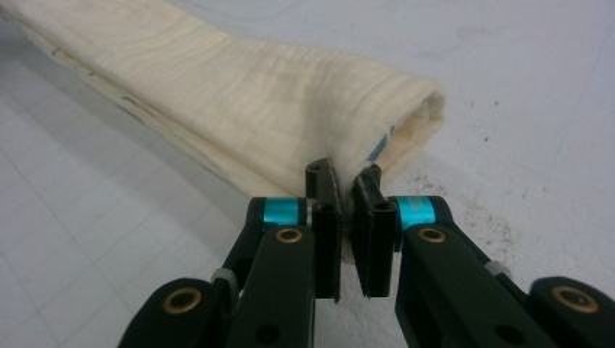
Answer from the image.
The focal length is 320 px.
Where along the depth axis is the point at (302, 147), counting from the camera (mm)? About 121 mm.
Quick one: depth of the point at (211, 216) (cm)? Around 14.4 cm.
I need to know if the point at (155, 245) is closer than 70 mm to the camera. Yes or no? no
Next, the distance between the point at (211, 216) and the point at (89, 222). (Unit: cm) Somewhere around 5.9 cm.
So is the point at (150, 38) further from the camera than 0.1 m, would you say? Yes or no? yes
